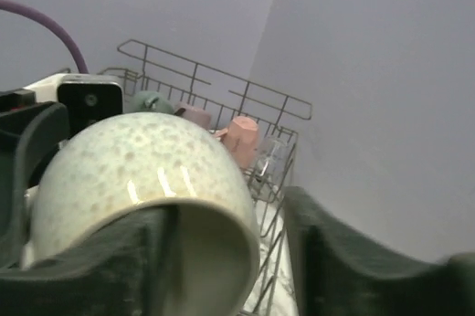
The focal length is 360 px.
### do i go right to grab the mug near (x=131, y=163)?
Nope.

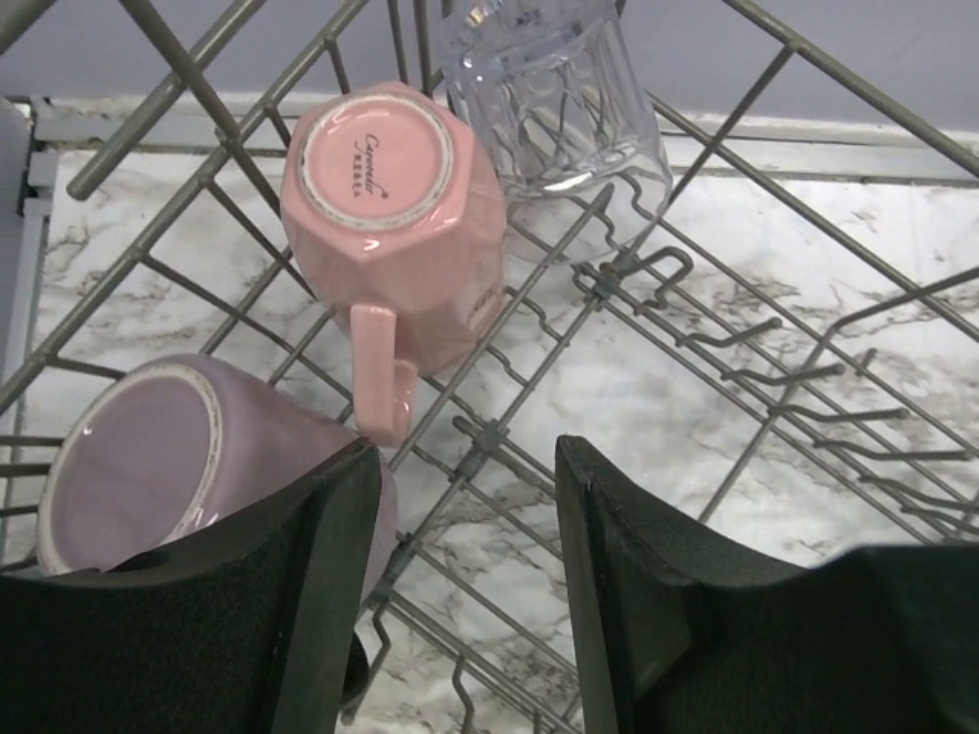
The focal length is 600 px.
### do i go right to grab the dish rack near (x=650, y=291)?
Yep.

